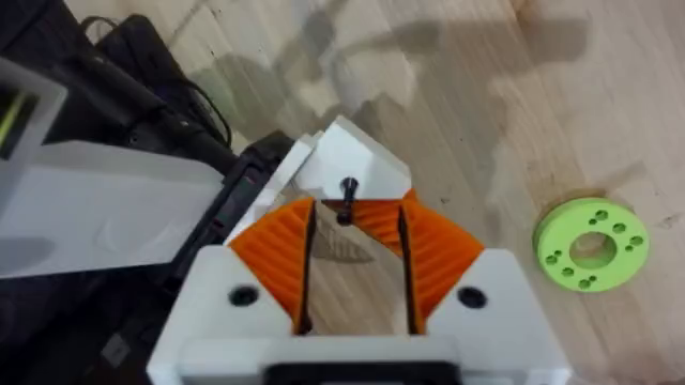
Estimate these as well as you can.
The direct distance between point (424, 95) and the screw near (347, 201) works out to 183 mm.
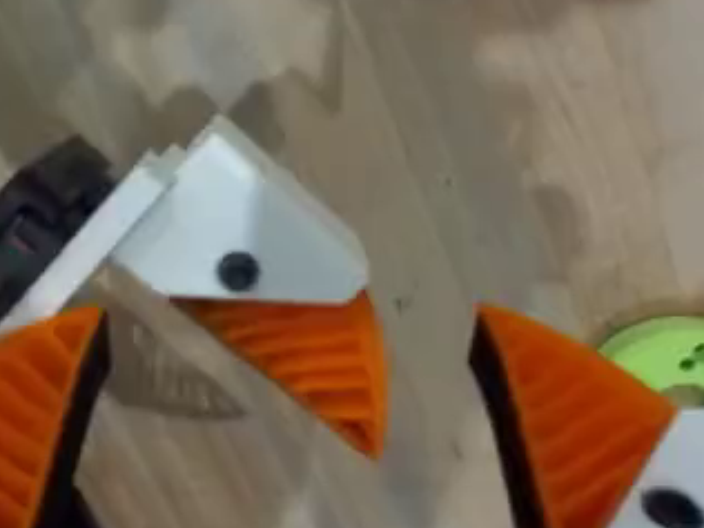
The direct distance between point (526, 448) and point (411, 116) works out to 237 mm.
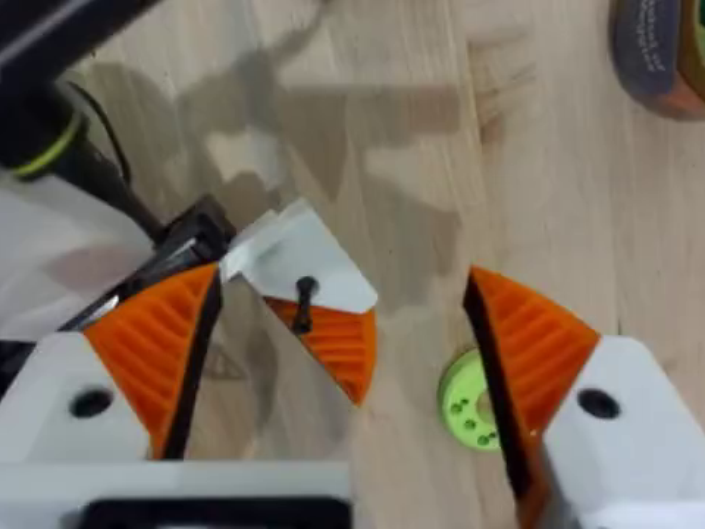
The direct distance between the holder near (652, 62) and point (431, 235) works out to 176 mm.
